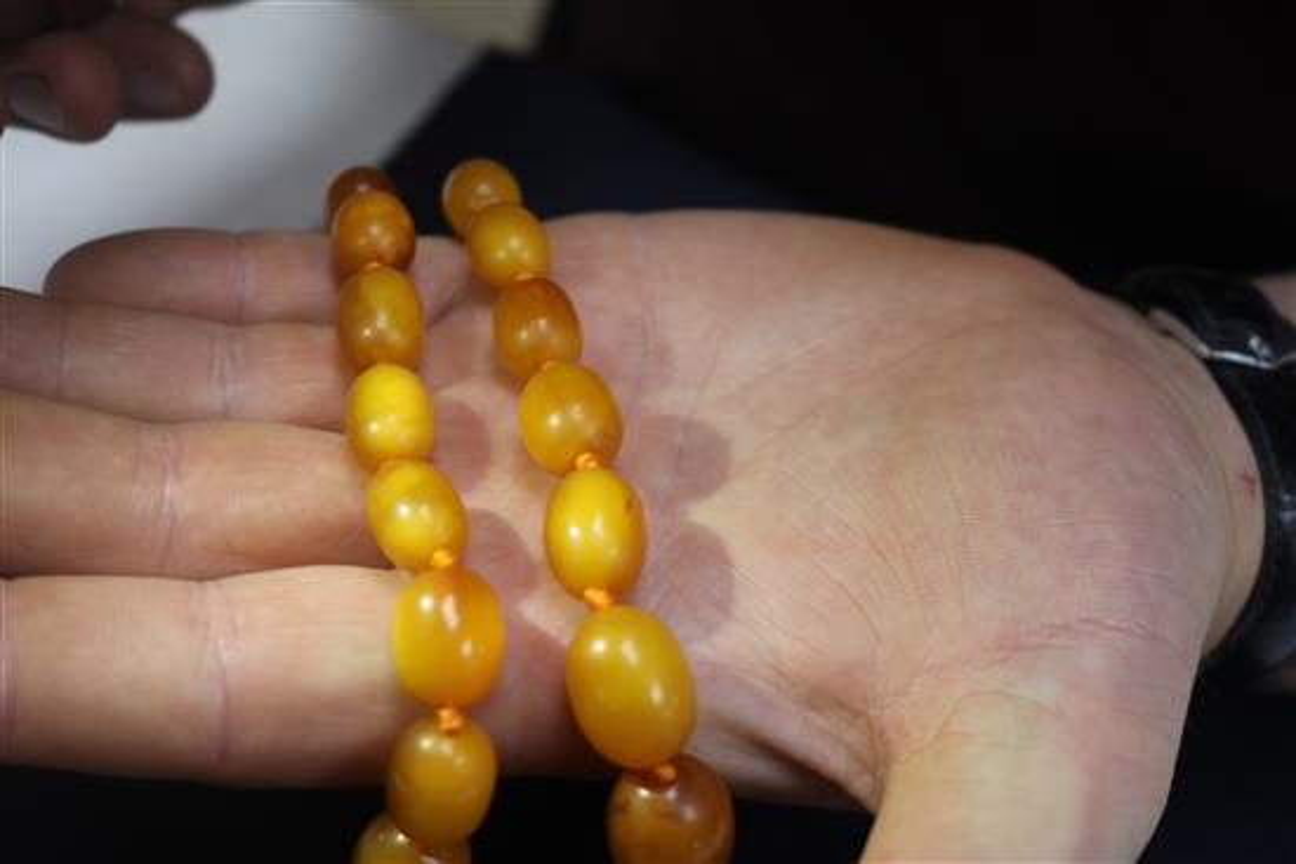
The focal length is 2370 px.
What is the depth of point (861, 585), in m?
0.356
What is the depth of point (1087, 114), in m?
0.500
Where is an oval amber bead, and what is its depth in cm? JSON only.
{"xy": [630, 686], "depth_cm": 33.4}
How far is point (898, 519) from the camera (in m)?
0.360
